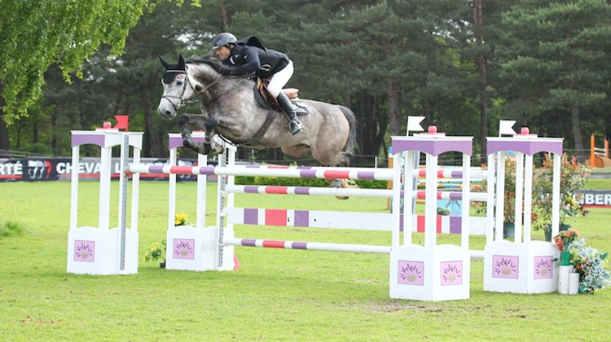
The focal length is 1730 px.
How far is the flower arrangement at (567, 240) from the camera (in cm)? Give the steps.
Edge pixels: (557, 248), (576, 230)
Real size: about 22.4 cm
Size in the image = sqrt((576 - 557)^2 + (248 - 230)^2) = 26 px
Distance = focal length * real size / size in the image = 1730 * 22.4 / 26 = 1490.5 cm
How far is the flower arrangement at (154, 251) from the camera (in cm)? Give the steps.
Edge pixels: (165, 239), (144, 261)
Real size: about 32.6 cm
Size in the image = sqrt((165 - 144)^2 + (261 - 239)^2) = 30 px
Distance = focal length * real size / size in the image = 1730 * 32.6 / 30 = 1879.9 cm
